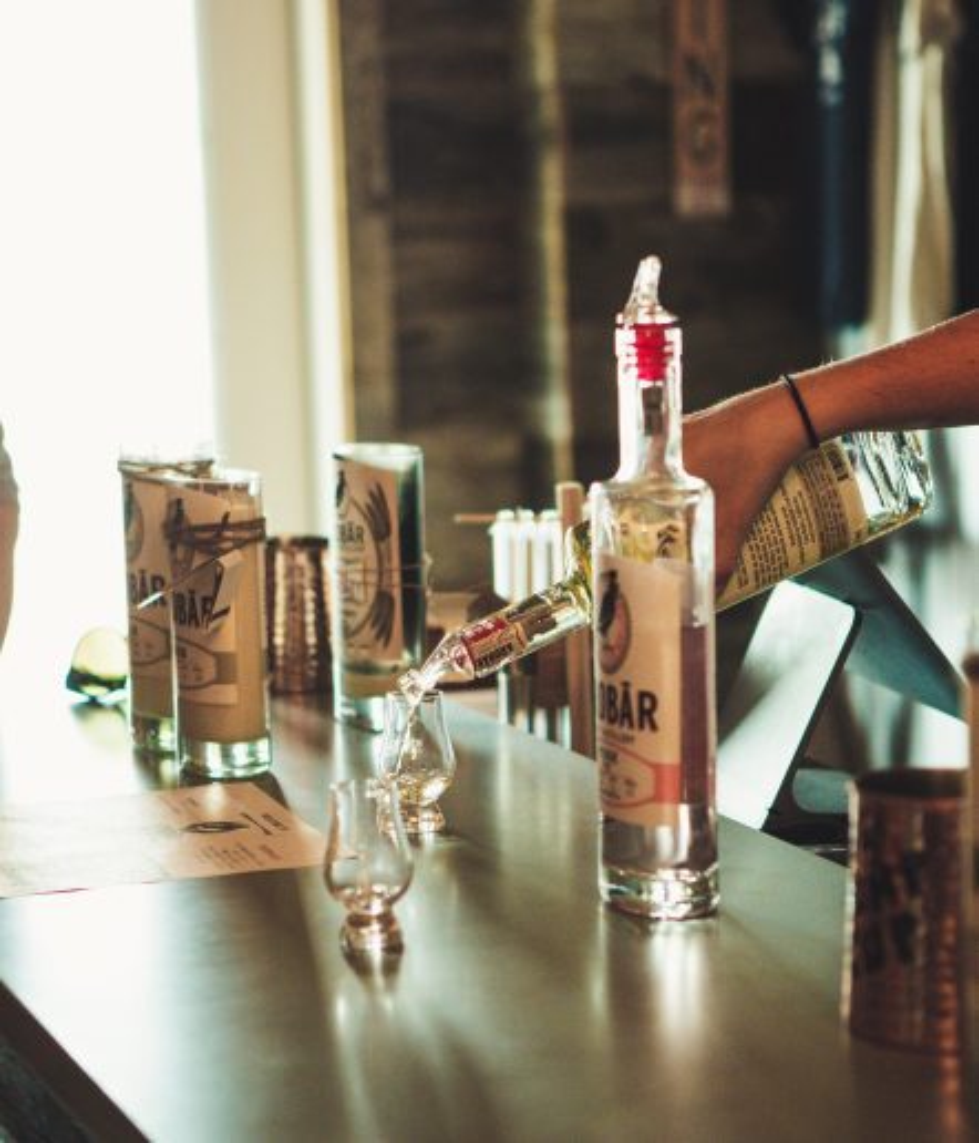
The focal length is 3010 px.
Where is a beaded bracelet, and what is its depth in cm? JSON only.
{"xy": [802, 408], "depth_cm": 179.5}
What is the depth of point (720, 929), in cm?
155.3
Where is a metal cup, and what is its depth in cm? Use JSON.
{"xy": [909, 911], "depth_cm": 133.8}
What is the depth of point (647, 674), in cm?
152.0
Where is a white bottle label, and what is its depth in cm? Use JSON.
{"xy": [639, 685], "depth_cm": 152.4}
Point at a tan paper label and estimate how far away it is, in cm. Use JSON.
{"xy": [209, 610], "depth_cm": 192.9}
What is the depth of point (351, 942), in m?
1.54
